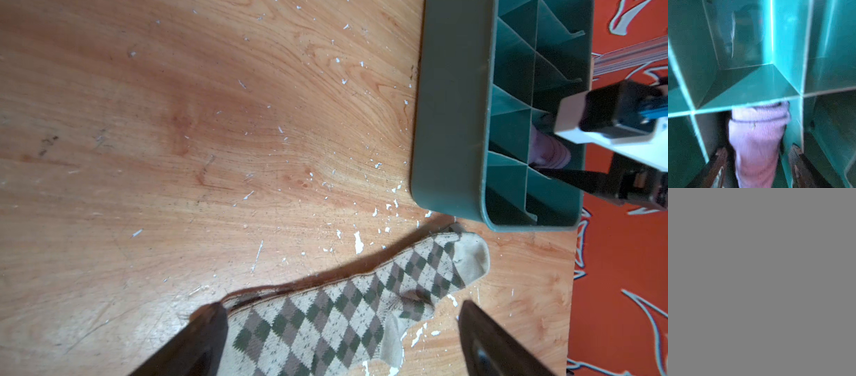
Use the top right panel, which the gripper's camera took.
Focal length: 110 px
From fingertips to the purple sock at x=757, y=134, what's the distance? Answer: 1.0 inches.
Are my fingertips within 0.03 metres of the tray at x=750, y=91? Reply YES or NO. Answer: NO.
